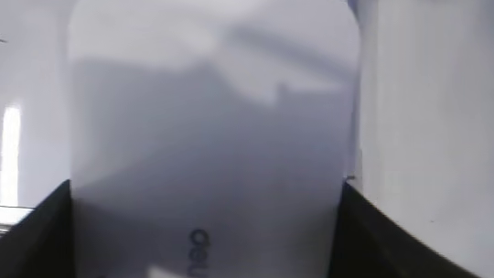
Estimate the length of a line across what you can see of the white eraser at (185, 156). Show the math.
True span ~ 6.2 cm
Endpoints: (72, 156), (347, 156)
Span in the image = 347 - 72 = 275 px
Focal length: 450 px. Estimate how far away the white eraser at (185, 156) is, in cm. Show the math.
Depth = focal length * true span / span in the image = 450 * 6.2 / 275 = 10.1 cm
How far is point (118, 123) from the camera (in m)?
0.099
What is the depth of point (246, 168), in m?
0.101
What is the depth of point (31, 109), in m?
0.288
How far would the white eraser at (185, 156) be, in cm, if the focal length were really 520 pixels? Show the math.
Depth = focal length * true span / span in the image = 520 * 6.2 / 275 = 11.7 cm
